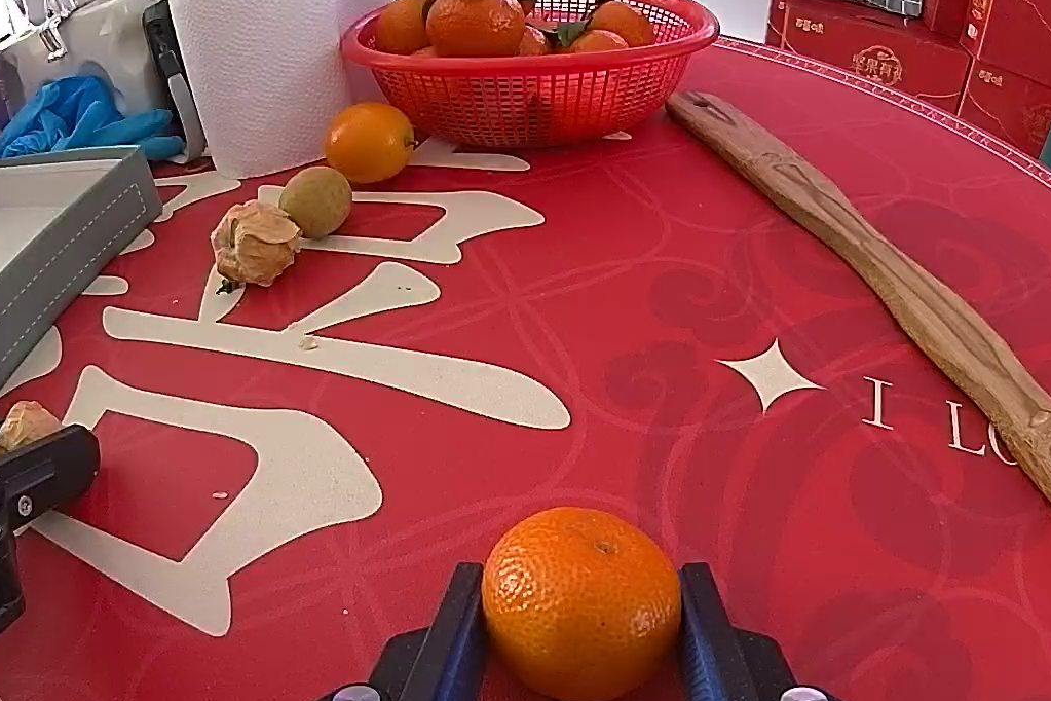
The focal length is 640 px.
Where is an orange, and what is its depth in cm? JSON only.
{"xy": [580, 596], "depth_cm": 10.0}
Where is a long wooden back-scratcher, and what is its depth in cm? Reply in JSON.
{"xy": [1031, 410], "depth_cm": 15.3}
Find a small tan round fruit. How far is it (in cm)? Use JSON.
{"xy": [318, 192], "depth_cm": 19.4}
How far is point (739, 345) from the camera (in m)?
0.178
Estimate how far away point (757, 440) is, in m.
0.156
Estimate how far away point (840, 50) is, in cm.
105.2
